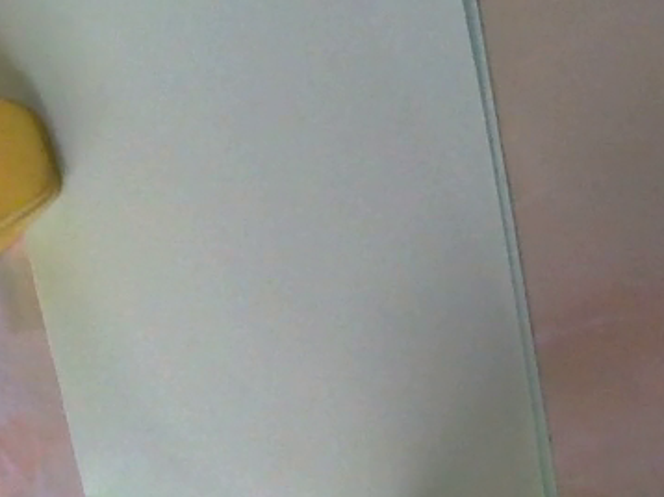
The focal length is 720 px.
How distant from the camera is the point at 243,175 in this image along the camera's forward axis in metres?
0.095

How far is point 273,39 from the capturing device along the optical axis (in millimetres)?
86

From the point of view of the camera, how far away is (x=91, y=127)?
11.5cm

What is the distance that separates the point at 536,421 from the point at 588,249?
0.78 inches

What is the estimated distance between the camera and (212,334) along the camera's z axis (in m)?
0.107

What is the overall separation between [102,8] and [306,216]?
0.045 metres

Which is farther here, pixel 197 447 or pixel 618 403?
pixel 197 447

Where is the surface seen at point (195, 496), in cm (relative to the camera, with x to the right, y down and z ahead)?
(-2.3, 4.2, 12.0)

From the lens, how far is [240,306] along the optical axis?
101 millimetres

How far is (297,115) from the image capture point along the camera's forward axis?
0.282 feet

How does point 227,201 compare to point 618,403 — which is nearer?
point 618,403

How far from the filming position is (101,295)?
0.125 metres

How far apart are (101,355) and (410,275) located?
72mm

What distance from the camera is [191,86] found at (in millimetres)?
97

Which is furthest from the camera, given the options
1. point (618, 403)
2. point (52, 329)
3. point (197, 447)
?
point (52, 329)

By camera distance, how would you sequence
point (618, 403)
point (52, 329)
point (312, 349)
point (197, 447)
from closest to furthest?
point (618, 403)
point (312, 349)
point (197, 447)
point (52, 329)

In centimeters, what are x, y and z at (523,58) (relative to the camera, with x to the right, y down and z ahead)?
(1.8, -1.7, 6.6)

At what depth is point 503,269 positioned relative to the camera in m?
0.072

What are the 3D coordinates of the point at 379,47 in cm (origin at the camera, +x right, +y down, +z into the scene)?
(0.5, -2.1, 7.6)

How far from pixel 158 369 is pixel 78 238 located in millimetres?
27

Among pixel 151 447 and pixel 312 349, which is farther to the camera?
pixel 151 447
